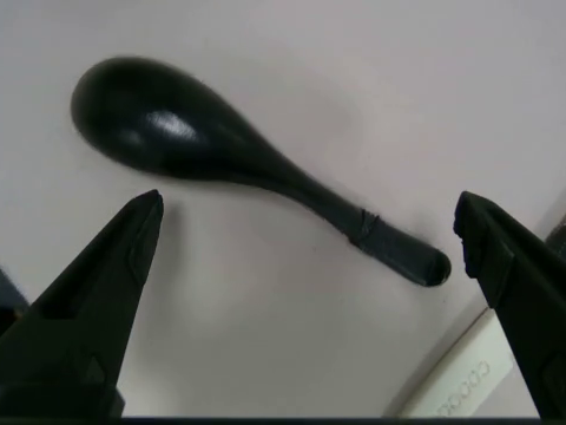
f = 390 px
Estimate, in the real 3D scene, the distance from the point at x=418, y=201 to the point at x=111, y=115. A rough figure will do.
14 centimetres
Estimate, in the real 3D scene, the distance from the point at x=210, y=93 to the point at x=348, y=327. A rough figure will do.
12 centimetres
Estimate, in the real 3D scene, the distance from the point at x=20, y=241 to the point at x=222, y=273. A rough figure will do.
7 centimetres
